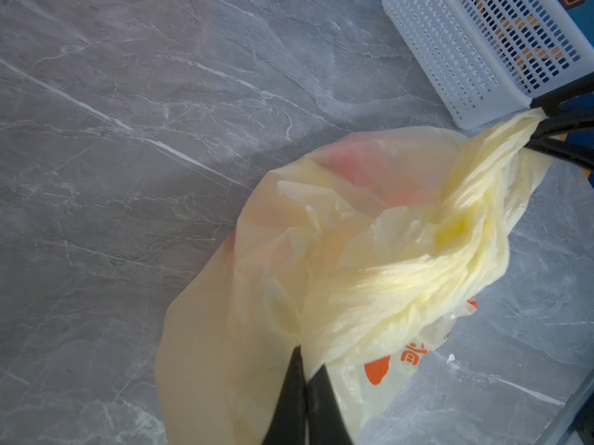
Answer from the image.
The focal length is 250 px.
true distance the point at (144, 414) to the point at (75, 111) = 287 millimeters
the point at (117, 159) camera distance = 269 millimeters
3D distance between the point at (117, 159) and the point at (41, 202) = 72 millimeters
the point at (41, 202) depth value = 243 millimeters
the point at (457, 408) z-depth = 278 millimeters
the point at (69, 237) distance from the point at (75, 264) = 25 millimeters
